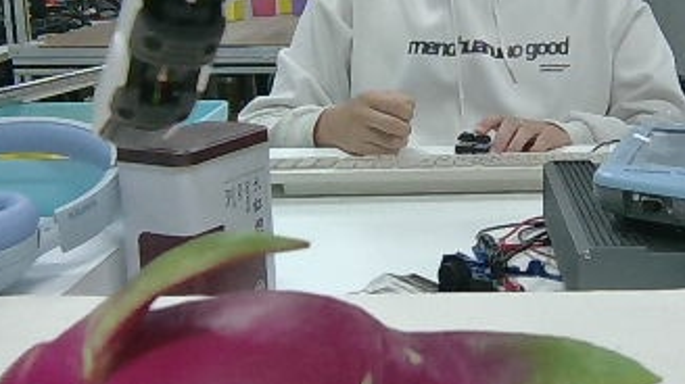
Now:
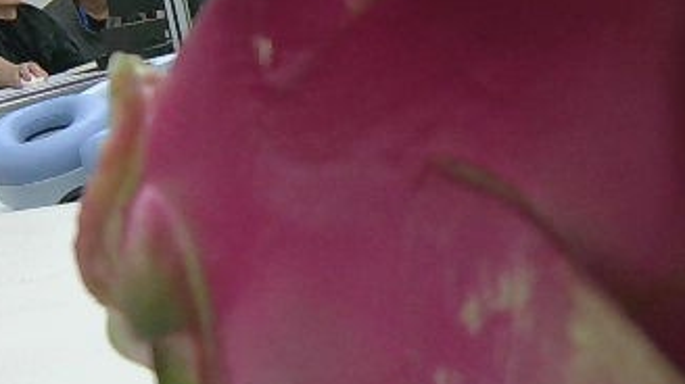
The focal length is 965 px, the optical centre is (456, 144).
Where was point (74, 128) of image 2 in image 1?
out of view
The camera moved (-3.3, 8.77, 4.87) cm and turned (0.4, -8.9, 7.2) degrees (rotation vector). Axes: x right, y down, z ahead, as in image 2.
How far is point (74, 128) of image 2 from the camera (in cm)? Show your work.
Same point in image 1: out of view, so can't triangulate
Estimated depth ≈ 54.0 cm
